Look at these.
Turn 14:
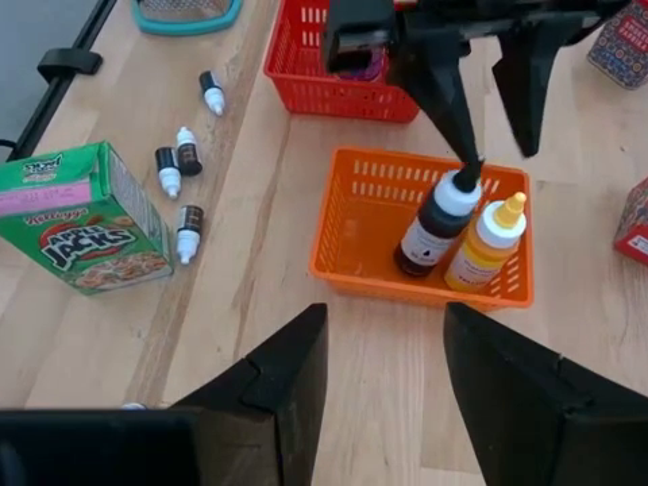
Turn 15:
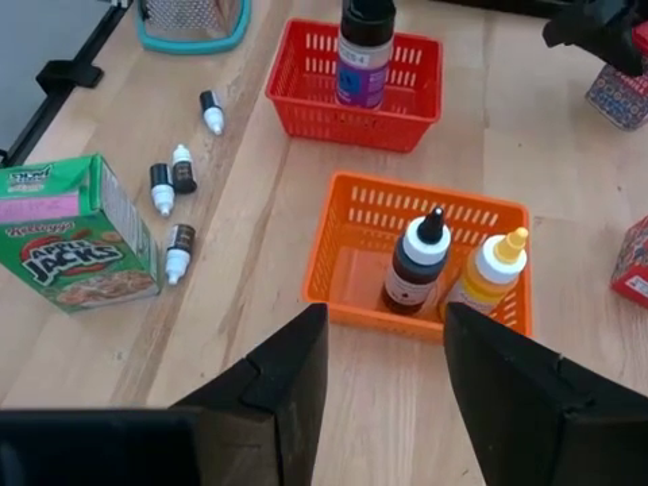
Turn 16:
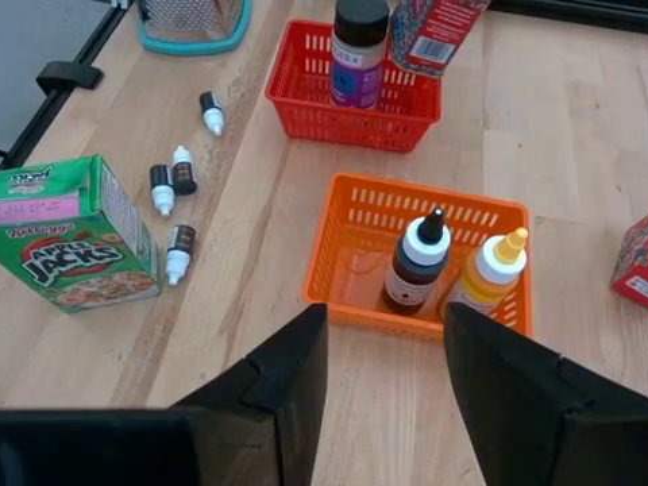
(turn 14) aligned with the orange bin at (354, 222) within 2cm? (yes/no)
no
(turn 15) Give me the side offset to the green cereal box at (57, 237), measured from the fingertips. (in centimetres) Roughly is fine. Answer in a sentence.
Measured sideways from the fingers, the position of the green cereal box at (57, 237) is 18cm left.
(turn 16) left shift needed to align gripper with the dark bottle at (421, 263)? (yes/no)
no
